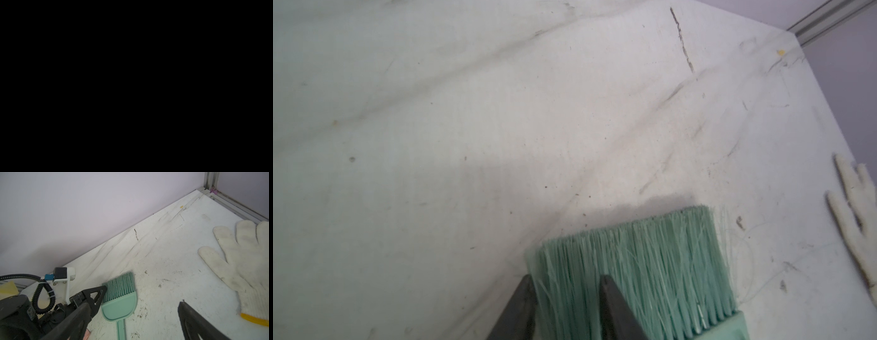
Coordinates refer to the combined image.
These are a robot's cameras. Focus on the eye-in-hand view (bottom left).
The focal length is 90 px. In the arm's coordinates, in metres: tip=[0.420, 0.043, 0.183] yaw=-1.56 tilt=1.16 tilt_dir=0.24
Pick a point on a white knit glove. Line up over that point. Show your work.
White knit glove: pixel (240, 266)
Spot straight below the gripper: (165, 318)
Offset right in the image ≈ 0.169 m
Offset up in the image ≈ 0.077 m
Image right, in the arm's axes = (cos(yaw), sin(yaw)) = (cos(-1.56), sin(-1.56)) = (0.011, -1.000)
Image up, in the arm's axes = (-sin(yaw), cos(yaw)) = (1.000, 0.011)
Move = offset right × image right + offset up × image up = 0.169 × (0.011, -1.000) + 0.077 × (1.000, 0.011) = (0.079, -0.168) m
New position = tip + move = (0.420, 0.043) + (0.079, -0.168) = (0.499, -0.125) m
Length of the move = √(0.079² + (-0.168)²) = 0.186 m
Lined up to begin with (within 0.02 m)? 0.186 ≥ 0.02, so no
